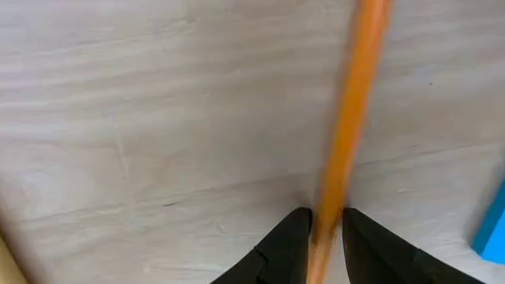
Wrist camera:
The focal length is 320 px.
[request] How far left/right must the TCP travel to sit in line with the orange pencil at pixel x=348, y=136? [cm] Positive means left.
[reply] -0.4
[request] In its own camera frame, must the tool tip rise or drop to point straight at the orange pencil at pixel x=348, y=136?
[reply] up
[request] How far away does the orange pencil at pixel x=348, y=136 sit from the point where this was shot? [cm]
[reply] 7.7
